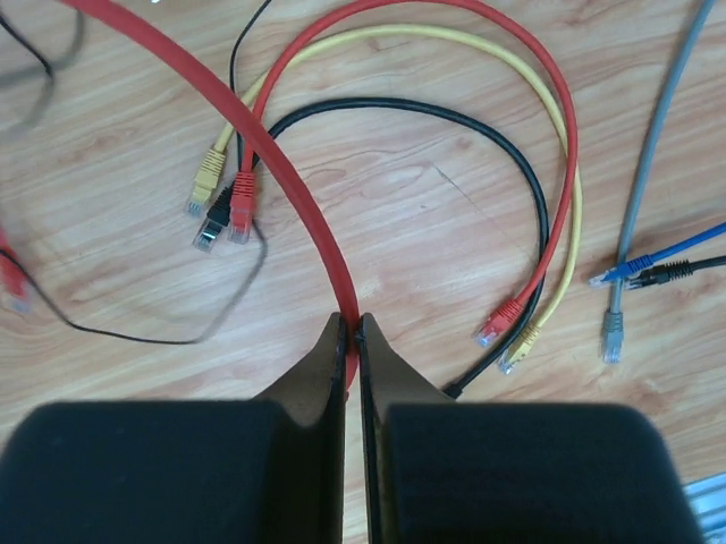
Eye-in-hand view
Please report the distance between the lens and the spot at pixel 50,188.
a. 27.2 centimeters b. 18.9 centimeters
a

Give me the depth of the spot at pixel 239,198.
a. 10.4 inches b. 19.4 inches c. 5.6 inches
a

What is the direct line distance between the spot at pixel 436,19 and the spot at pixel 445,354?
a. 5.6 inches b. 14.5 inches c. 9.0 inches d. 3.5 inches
c

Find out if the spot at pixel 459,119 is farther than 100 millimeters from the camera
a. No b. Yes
b

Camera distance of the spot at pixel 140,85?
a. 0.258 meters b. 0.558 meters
a

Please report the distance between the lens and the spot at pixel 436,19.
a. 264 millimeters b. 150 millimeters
a

